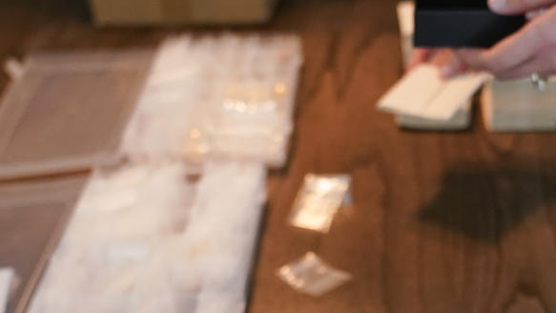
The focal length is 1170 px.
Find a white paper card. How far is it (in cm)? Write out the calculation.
Position in the image: (430, 93)
Edges: (379, 102), (488, 75)
Size in the image = √((488 - 379)² + (102 - 75)²) = 112 px
Physical size ≈ 7.9 cm
Depth = focal length · physical size / size in the image = 1170 · 7.9 / 112 = 82.5 cm
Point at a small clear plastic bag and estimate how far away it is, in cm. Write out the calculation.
Position in the image: (312, 275)
Edges: (277, 271), (351, 279)
Size in the image = √((351 - 277)² + (279 - 271)²) = 74 px
Physical size ≈ 4.6 cm
Depth = focal length · physical size / size in the image = 1170 · 4.6 / 74 = 72.7 cm
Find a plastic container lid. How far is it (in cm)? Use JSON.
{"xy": [59, 115], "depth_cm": 88.1}
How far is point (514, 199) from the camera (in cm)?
77.2
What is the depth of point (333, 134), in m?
0.845
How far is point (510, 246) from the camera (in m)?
0.737
